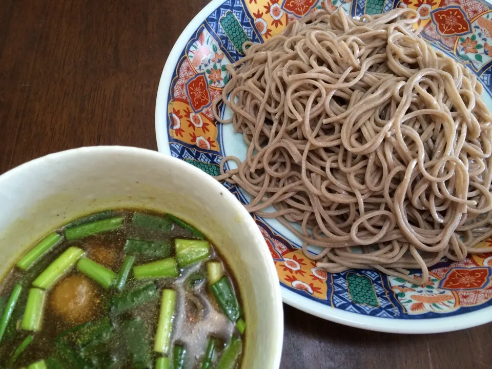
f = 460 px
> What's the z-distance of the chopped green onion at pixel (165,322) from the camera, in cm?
Along the camera's viewing axis, the chopped green onion at pixel (165,322) is 21.3 cm out.
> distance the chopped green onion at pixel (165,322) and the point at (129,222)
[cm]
A straight line from the chopped green onion at pixel (165,322) to the point at (129,222) would be 5.4 cm long.
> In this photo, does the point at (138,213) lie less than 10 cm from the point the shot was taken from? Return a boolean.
false
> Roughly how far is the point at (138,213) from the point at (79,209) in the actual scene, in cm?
The Euclidean distance from the point at (138,213) to the point at (79,209) measures 2.9 cm.
